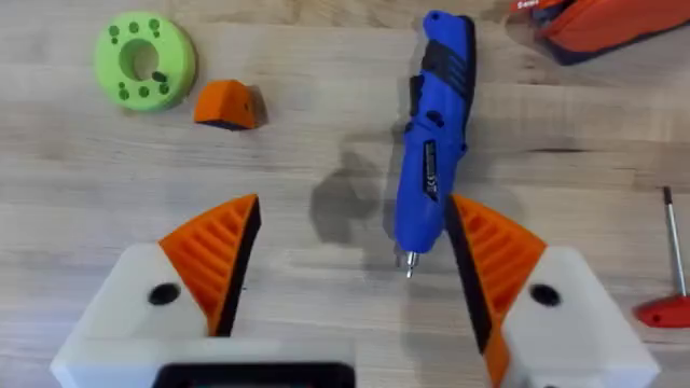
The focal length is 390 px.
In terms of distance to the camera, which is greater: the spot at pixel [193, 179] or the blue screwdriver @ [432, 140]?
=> spot at pixel [193, 179]
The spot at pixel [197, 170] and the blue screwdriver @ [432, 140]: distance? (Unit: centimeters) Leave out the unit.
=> 22.3
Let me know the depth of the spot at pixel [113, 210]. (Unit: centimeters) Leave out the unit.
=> 38.8
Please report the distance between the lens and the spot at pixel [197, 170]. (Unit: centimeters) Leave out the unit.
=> 38.0
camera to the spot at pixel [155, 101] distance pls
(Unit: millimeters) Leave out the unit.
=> 356
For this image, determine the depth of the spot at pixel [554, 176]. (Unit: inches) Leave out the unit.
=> 14.2
